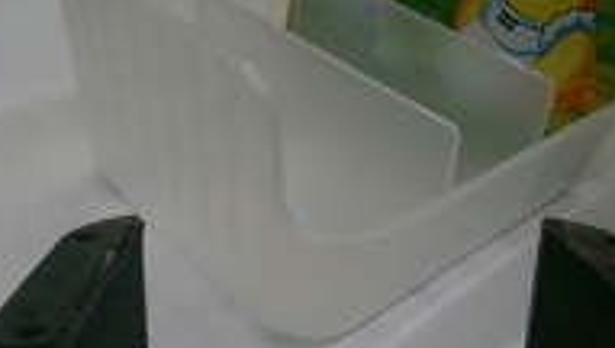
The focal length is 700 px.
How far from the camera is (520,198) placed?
0.841 feet

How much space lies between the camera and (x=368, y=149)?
0.780ft

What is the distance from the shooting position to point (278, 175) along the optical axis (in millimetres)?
176

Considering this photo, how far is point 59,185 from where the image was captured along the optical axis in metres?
0.263

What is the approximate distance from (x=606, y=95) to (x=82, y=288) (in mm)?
230

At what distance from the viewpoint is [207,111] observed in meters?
0.186

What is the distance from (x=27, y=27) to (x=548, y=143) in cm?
26.9

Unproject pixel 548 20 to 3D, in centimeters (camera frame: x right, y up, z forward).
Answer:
(8.7, 5.5, 26.2)

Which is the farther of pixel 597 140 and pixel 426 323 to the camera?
pixel 597 140

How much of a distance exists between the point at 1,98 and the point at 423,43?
0.183 meters

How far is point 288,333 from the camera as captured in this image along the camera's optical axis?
213mm

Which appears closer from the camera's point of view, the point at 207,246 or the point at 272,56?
the point at 207,246

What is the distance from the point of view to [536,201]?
0.273 metres

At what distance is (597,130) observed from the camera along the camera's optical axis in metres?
0.265

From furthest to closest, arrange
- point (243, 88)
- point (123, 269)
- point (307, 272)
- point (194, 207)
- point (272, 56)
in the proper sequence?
point (272, 56), point (194, 207), point (307, 272), point (243, 88), point (123, 269)

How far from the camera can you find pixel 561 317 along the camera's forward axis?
93 millimetres

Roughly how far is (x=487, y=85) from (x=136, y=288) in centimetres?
19.3

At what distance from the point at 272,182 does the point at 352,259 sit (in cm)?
3.3

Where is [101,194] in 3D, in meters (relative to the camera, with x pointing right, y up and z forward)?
(-0.078, -0.008, 0.261)

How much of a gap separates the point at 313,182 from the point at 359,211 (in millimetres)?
22

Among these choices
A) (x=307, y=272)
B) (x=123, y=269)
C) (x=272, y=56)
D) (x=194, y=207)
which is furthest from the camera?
(x=272, y=56)

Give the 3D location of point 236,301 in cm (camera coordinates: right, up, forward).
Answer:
(-2.3, -4.1, 22.3)

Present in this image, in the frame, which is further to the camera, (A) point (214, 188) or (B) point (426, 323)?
(B) point (426, 323)
